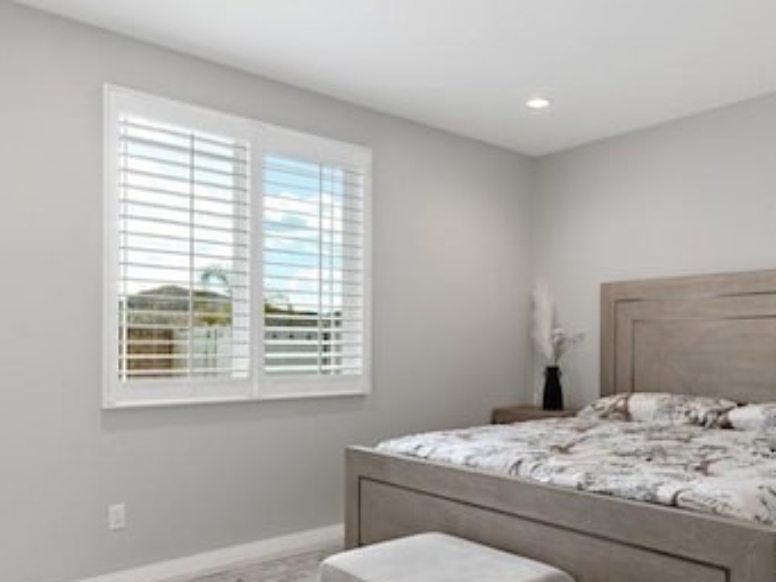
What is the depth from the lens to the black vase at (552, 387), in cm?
487.9
